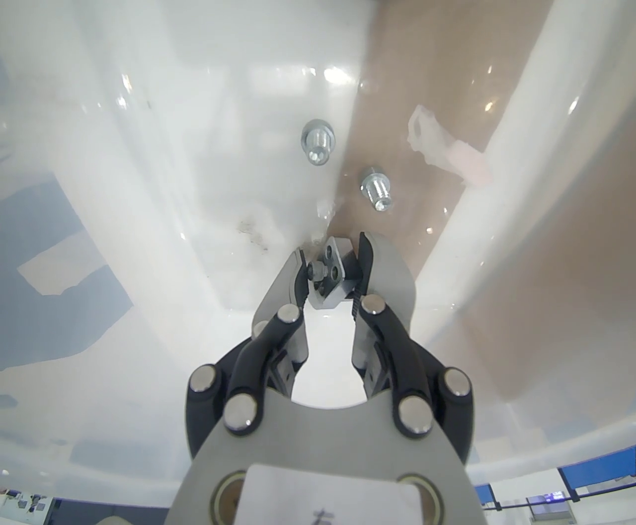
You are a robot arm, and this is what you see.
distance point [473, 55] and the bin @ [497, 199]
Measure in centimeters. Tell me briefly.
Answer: Around 6.5 centimetres.
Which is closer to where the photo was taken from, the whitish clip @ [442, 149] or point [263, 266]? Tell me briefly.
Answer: The whitish clip @ [442, 149] is in front.
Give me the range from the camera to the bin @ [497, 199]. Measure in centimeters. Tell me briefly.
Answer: About 11.5 centimetres from the camera.
